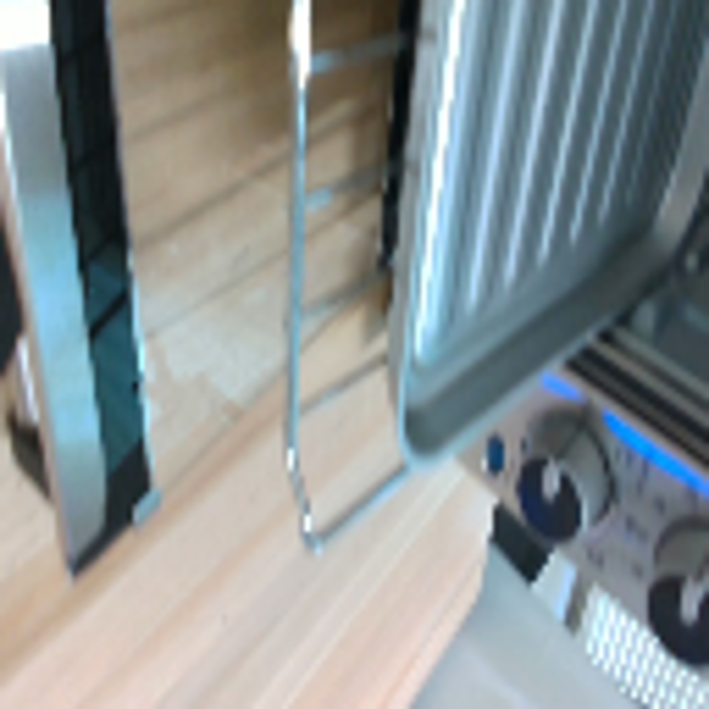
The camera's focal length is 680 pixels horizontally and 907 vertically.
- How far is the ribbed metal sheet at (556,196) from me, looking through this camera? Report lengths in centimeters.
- About 25.0cm
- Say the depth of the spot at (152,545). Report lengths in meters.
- About 0.285m
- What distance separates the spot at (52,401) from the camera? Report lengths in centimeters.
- About 17.1cm
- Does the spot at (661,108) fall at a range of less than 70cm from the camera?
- Yes
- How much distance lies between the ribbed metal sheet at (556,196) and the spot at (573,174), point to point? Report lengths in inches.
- About 0.4in
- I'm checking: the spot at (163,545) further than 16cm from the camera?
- Yes
